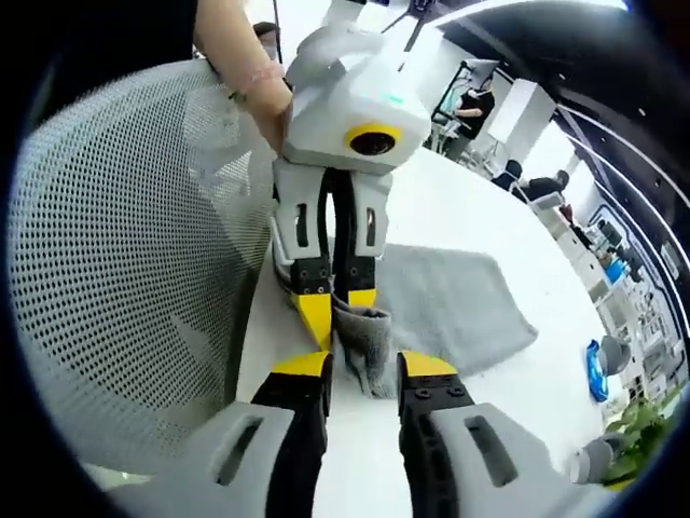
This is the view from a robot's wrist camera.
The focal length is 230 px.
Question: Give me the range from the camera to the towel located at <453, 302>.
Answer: 26.9 centimeters

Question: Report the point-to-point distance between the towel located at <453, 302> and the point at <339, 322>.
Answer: 18.4 centimeters

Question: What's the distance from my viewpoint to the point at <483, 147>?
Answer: 294.4 centimeters

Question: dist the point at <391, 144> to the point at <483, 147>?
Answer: 380.1 centimeters

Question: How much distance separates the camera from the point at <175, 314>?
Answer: 10.9 centimeters

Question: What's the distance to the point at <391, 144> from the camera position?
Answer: 10.9 centimeters

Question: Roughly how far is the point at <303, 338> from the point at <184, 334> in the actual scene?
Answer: 9.9 centimeters

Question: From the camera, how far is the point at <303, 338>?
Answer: 18.0 centimeters

